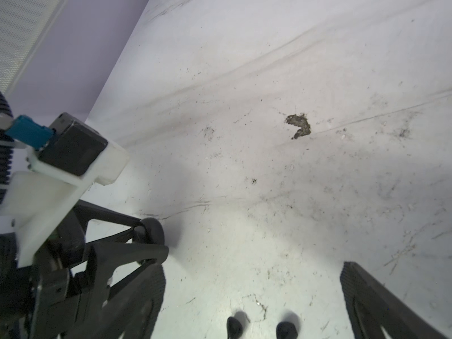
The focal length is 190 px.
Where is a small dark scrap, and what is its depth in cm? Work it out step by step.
Position in the image: (297, 120)
Edges: (294, 114), (302, 136)
Size in pixels = √((302 - 294)² + (136 - 114)²) = 23 px
Real size ≈ 2.5 cm
Depth = focal length · real size / size in pixels = 190 · 2.5 / 23 = 20.7 cm
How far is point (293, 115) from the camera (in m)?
0.21
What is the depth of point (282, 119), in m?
0.21
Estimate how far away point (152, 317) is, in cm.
8.6
